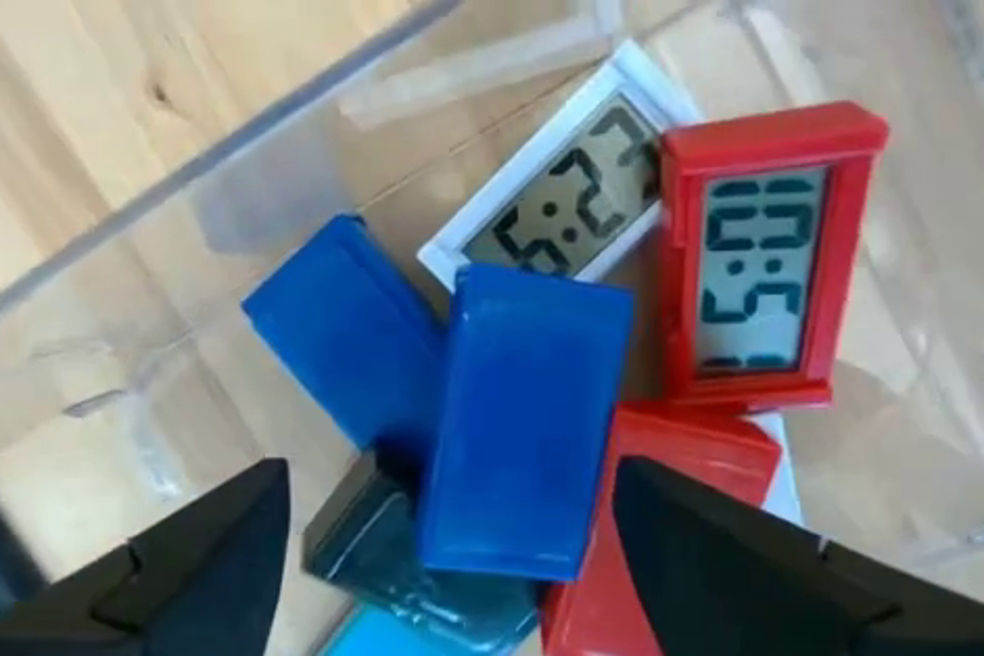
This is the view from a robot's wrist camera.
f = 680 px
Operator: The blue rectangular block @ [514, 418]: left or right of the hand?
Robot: right
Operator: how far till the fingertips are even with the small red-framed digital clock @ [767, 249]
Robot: 3.8 centimeters
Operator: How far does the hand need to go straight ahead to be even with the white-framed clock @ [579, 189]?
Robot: 5.7 centimeters
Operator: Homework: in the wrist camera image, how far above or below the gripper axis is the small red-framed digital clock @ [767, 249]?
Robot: up by 3.2 centimeters
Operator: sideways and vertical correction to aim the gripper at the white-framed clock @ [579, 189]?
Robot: right by 2.9 centimeters / up by 4.1 centimeters
